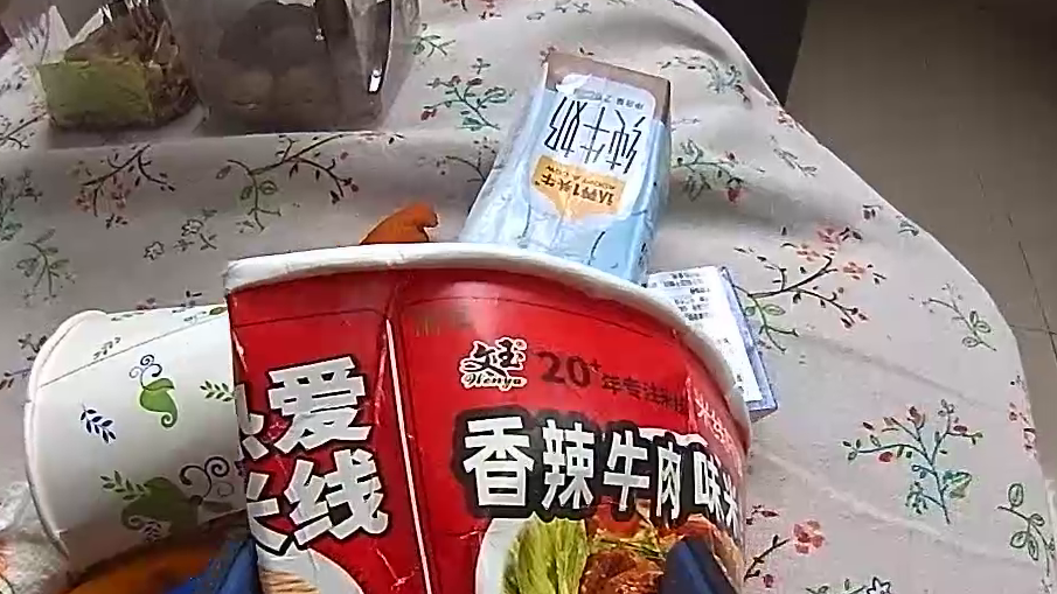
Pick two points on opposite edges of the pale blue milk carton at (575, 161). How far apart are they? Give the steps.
Real size ≈ 5.2 cm
Edge pixels: (506, 144), (666, 185)
Size in pixels = √((666 - 506)² + (185 - 144)²) = 165 px
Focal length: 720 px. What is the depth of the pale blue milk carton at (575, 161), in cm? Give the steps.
Distance = focal length · real size / size in pixels = 720 · 5.2 / 165 = 22.7 cm
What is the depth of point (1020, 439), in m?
0.206
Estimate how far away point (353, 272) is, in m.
0.116
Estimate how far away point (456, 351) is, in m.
0.115
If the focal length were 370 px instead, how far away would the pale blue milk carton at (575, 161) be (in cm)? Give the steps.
Distance = focal length · real size / size in pixels = 370 · 5.2 / 165 = 11.7 cm
